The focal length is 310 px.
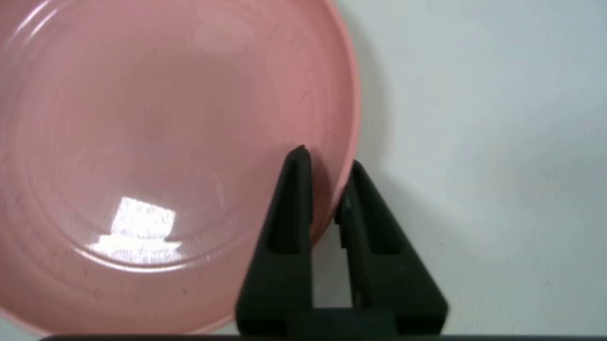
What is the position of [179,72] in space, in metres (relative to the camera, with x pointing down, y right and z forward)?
(-0.044, -0.055, 0.141)

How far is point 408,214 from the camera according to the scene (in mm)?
120

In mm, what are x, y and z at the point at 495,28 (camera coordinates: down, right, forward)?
(-60, 83, 130)

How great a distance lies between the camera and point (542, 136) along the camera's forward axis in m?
0.120

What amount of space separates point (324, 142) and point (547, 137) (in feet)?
0.287

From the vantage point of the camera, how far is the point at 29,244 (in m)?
0.133

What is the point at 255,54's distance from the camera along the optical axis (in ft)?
0.454

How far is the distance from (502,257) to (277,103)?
0.107 m

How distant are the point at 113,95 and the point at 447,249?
0.522ft

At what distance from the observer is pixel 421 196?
0.121m

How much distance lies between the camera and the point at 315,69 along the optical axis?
0.130m

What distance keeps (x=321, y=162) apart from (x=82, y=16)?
5.31 inches

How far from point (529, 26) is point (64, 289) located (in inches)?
8.83

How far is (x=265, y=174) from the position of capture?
0.132 metres

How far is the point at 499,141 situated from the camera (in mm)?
122

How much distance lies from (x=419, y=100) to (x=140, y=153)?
0.406 ft

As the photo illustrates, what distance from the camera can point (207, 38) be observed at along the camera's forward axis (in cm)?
14.1

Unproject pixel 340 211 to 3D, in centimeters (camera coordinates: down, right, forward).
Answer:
(1.5, 1.4, 10.7)

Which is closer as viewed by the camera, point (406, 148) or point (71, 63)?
point (406, 148)

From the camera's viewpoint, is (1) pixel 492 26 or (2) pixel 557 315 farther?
(1) pixel 492 26

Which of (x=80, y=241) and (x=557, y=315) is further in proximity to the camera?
(x=80, y=241)
